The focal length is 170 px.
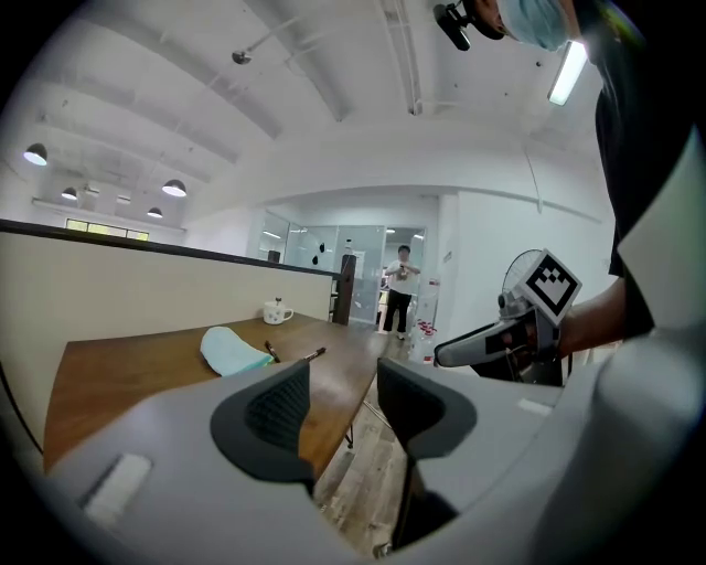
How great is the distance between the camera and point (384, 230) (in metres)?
3.937

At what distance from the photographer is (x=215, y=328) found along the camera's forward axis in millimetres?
374

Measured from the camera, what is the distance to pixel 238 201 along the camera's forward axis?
2975mm

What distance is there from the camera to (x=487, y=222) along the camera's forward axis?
4.798ft

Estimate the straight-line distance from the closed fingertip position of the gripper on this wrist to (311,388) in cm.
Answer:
29.1

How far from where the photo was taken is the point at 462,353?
15.8cm

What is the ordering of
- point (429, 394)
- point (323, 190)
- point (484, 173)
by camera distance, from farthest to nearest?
1. point (323, 190)
2. point (484, 173)
3. point (429, 394)

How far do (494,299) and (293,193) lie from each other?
3053mm

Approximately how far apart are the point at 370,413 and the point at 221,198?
496.0 cm

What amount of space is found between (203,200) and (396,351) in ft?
19.098

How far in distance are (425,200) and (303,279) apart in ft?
12.052

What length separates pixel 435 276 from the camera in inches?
115.37

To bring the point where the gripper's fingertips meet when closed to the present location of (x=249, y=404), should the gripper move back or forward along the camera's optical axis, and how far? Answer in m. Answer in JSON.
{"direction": "back", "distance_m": 0.055}

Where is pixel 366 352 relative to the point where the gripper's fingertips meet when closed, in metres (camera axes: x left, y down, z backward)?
(-0.056, 0.200, -0.442)

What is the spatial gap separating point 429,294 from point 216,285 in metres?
2.813

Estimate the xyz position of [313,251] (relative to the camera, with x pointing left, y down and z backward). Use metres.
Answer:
(0.976, -0.828, -4.568)

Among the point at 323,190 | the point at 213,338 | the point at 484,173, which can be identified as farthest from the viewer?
the point at 323,190

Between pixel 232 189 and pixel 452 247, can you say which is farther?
pixel 232 189

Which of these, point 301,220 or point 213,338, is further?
point 301,220

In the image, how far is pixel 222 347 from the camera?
0.336 metres

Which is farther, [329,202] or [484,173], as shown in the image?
[329,202]

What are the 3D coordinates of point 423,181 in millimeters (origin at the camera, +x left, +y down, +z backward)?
(-887, -1181, -1711)

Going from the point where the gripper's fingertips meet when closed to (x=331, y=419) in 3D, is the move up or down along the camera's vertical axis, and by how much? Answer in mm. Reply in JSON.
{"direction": "down", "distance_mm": 191}

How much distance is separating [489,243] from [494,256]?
15.4 cm

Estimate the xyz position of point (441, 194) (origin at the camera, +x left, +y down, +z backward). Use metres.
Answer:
(-1.173, -1.080, -1.794)

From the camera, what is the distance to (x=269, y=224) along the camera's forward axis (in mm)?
3807

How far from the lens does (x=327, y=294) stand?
1.403 m
